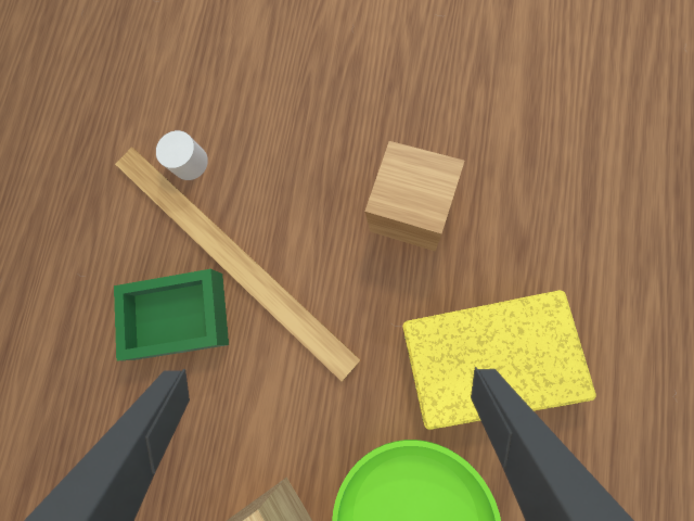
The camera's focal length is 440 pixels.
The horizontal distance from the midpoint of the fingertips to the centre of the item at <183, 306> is 16 centimeters.
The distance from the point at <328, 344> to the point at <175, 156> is 19 centimeters.
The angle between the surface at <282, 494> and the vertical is 0 deg.
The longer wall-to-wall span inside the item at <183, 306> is 6 centimeters.
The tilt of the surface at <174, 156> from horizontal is 0 deg.
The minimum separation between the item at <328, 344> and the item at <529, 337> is 4 centimeters.
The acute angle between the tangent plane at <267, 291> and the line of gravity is 90 deg.
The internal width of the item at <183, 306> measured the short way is 4 centimeters.
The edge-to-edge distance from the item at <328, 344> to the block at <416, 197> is 8 centimeters.
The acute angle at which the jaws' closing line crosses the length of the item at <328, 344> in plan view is 42 deg.
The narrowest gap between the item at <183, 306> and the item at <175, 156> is 9 centimeters.
